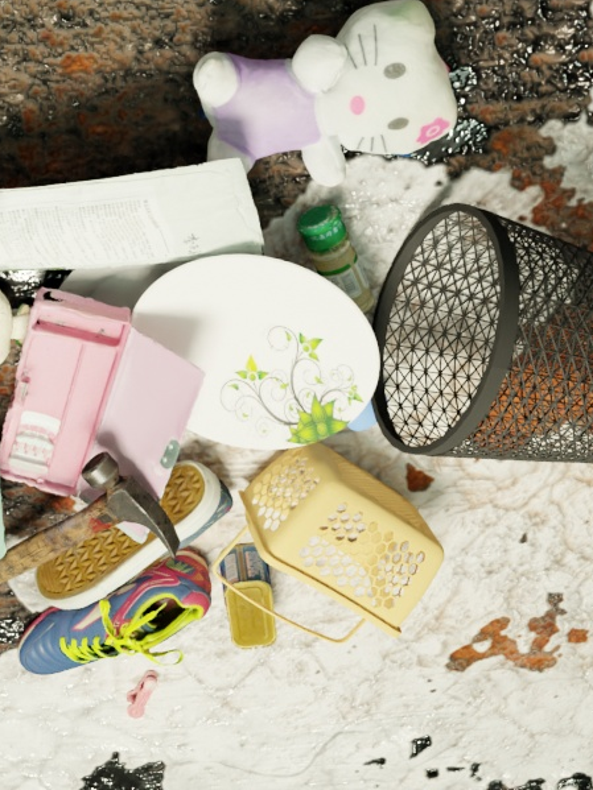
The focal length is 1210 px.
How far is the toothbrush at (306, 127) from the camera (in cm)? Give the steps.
Edges: (212, 128), (437, 121)
True size across the line of sight ≈ 19.3 cm
Size in pixels = √((437 - 212)² + (128 - 121)²) = 225 px
Depth = focal length × true size / size in pixels = 1210 × 19.3 / 225 = 103.8 cm
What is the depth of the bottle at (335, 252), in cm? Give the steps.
Edges: (323, 204), (368, 315)
True size across the line of sight ≈ 10.8 cm
Size in pixels = √((368 - 323)² + (315 - 204)²) = 120 px
Depth = focal length × true size / size in pixels = 1210 × 10.8 / 120 = 108.9 cm
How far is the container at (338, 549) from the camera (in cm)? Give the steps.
Edges: (253, 478), (430, 584)
True size across the line of sight ≈ 20.6 cm
Size in pixels = √((430 - 253)² + (584 - 478)²) = 206 px
Depth = focal length × true size / size in pixels = 1210 × 20.6 / 206 = 121.0 cm
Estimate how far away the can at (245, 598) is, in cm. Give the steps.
Edges: (239, 542), (260, 646)
True size across the line of sight ≈ 11.3 cm
Size in pixels = √((260 - 239)² + (646 - 542)²) = 106 px
Depth = focal length × true size / size in pixels = 1210 × 11.3 / 106 = 129.0 cm
